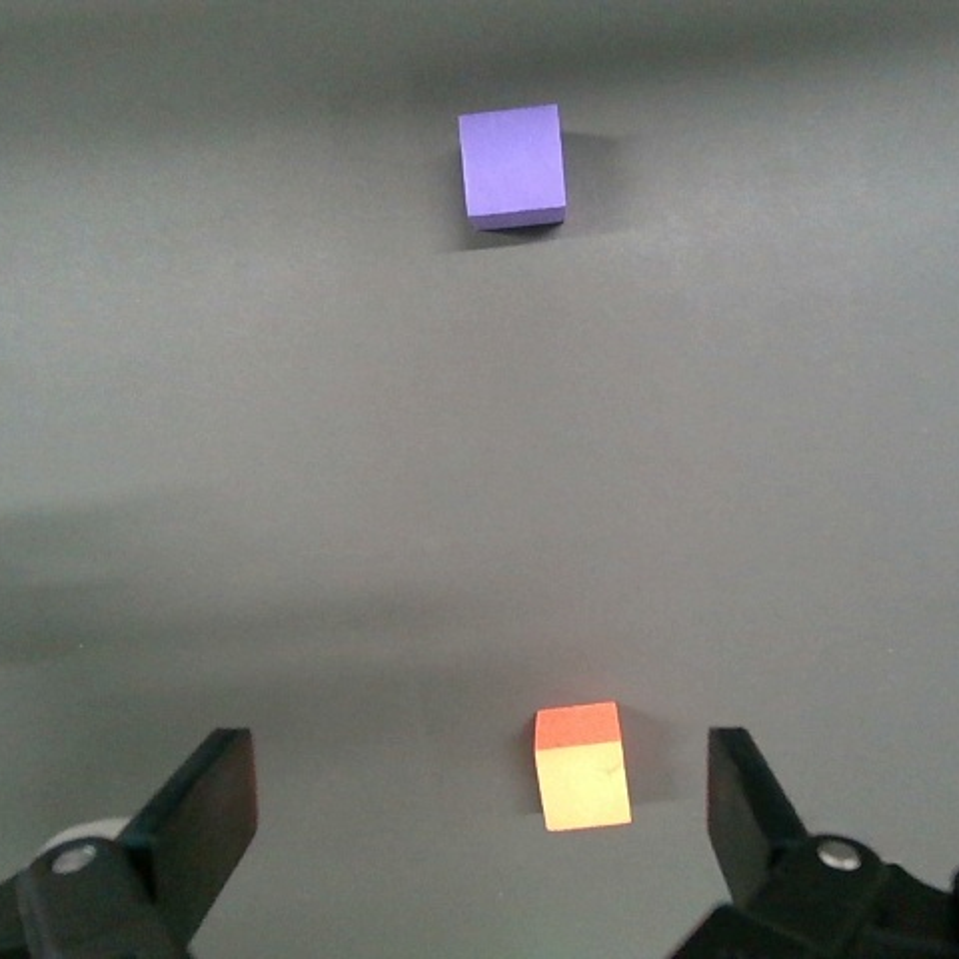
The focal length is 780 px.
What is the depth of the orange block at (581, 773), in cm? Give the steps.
Real size ≈ 8.5 cm
Edges: (573, 705), (588, 826)
Apparent size = √((588 − 573)² + (826 − 705)²) = 122 px
Depth = focal length × real size / apparent size = 780 × 8.5 / 122 = 54.3 cm
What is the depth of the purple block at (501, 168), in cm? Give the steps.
Real size ≈ 5.9 cm
Edges: (465, 172), (562, 163)
Apparent size = √((562 − 465)² + (172 − 163)²) = 97 px
Depth = focal length × real size / apparent size = 780 × 5.9 / 97 = 47.4 cm
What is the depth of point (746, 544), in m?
0.561
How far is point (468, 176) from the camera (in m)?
0.469
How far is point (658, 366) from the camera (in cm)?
54.3
